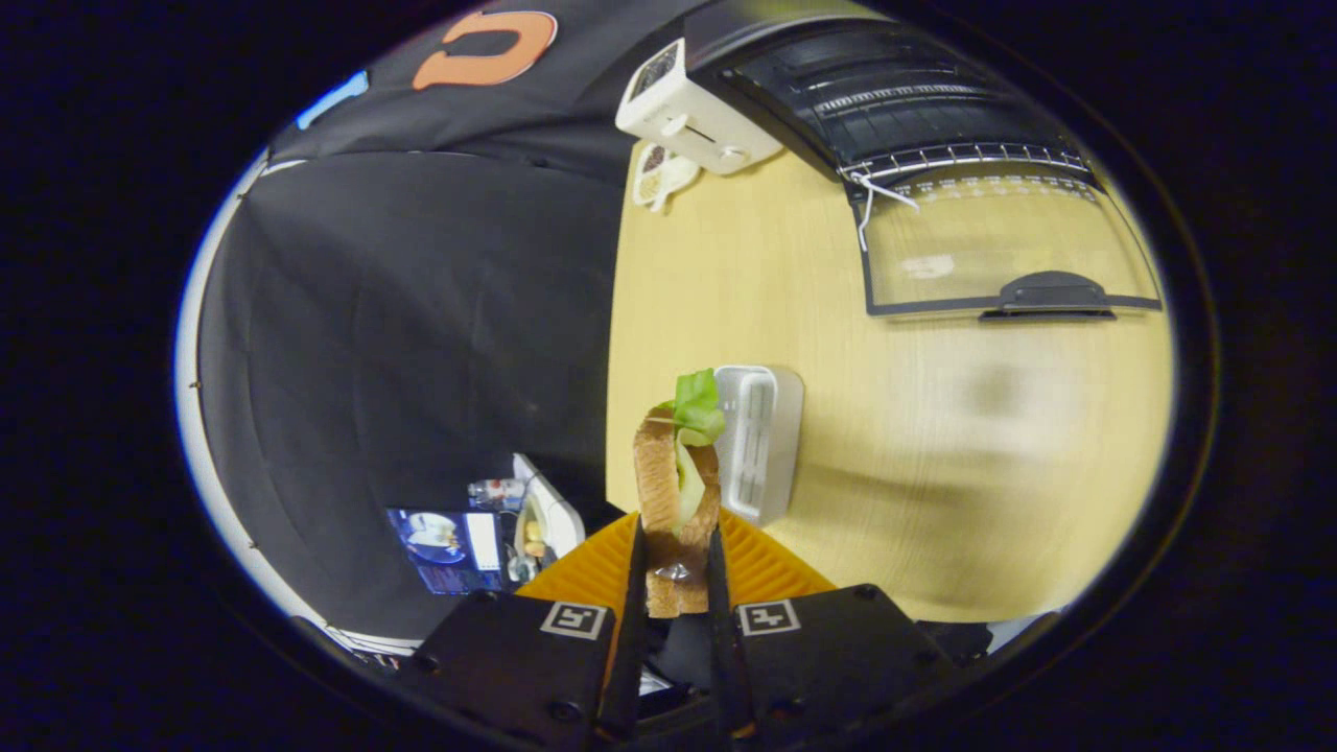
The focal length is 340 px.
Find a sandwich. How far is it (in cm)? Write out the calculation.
Pixel: (680, 510)
Edges: (638, 491), (719, 495)
Size in pixels = sqrt((719 - 638)**2 + (495 - 491)**2) = 81 px
Physical size ~ 3.2 cm
Distance = focal length * physical size / size in pixels = 340 * 3.2 / 81 = 13.4 cm
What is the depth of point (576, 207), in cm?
72.2
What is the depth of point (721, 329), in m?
0.37
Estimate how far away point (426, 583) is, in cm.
61.4
